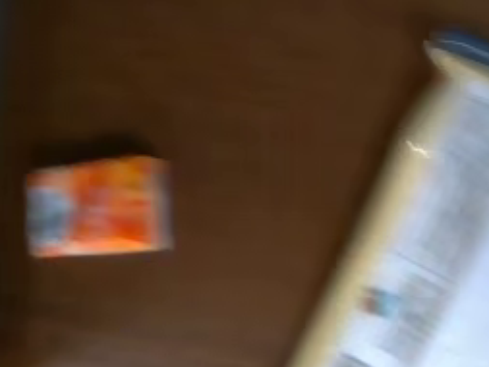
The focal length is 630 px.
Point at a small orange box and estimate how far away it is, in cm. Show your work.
Location: (99, 201)
Edges: (94, 163), (100, 254)
Size in pixels = √((100 − 94)² + (254 − 163)²) = 91 px
Actual size ≈ 5.2 cm
Depth = focal length × actual size ÷ size in pixels = 630 × 5.2 ÷ 91 = 36.0 cm
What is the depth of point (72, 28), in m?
0.390
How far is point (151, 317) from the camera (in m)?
0.379
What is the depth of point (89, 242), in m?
0.358
